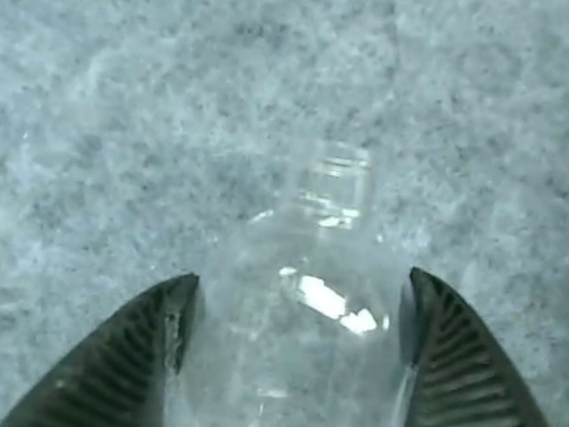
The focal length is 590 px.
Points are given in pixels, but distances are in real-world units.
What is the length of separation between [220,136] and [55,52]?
3.7 cm

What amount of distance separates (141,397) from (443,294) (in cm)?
5.6

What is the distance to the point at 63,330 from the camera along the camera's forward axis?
127mm

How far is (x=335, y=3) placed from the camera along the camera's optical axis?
0.393ft

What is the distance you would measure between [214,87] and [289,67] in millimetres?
16

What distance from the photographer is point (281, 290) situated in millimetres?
122

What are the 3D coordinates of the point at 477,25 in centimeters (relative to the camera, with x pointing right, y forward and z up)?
(4.0, 12.3, 3.9)

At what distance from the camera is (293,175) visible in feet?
0.411

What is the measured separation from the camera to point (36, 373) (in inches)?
5.05

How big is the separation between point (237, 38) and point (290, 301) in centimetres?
5.5

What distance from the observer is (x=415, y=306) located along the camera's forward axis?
0.114 meters

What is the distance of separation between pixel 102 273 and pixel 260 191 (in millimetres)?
37

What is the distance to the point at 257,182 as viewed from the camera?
0.125m

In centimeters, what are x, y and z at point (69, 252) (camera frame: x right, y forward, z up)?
(-4.5, 12.4, -0.8)

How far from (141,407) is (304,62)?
72 millimetres

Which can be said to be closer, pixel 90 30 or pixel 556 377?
pixel 90 30

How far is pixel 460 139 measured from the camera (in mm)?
127

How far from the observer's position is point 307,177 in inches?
4.94

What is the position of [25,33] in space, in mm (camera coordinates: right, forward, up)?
(-52, 116, 36)
